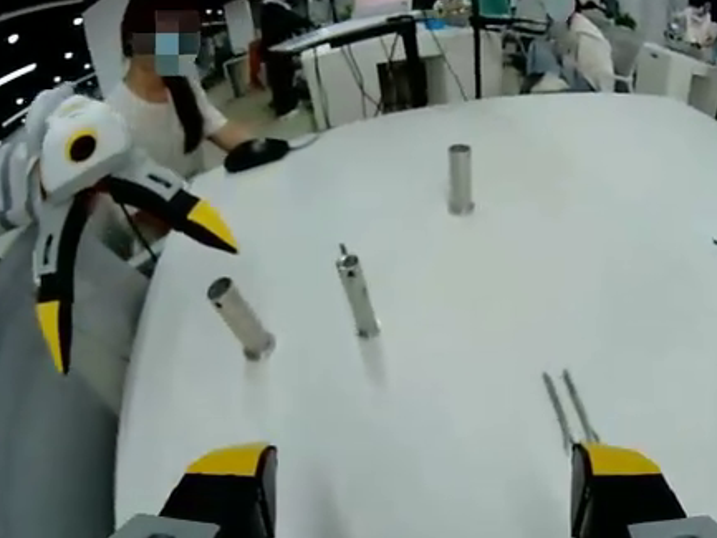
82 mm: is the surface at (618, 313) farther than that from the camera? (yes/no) Yes.
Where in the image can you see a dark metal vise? No dark metal vise in view, so I can't say.
